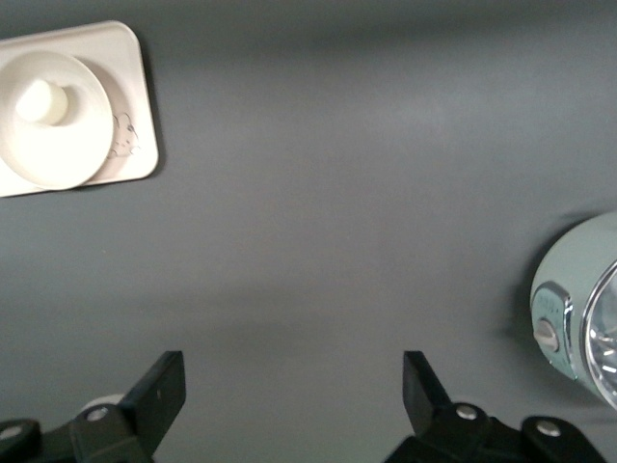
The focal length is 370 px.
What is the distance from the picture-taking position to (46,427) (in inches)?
25.58

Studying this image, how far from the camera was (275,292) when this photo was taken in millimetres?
574

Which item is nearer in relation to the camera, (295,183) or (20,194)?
(295,183)

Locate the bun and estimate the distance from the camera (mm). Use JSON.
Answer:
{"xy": [40, 100], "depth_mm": 514}

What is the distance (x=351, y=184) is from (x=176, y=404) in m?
0.430

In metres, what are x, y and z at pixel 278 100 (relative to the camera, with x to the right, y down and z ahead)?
(-0.047, -0.187, 0.528)

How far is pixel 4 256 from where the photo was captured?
0.606 metres

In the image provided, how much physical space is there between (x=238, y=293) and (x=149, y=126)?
28.2cm

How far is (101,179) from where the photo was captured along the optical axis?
566 millimetres

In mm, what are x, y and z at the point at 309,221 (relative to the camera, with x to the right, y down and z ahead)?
(-2, -17, 551)

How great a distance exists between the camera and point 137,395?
0.118 meters

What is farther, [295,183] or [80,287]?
[80,287]

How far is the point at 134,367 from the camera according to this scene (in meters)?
0.616

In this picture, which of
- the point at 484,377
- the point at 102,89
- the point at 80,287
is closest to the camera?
the point at 102,89

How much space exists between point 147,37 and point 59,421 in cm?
65.4

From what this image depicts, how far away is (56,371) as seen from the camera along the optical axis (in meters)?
0.631

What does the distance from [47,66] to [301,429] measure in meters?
0.677

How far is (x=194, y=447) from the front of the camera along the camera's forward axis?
631 millimetres
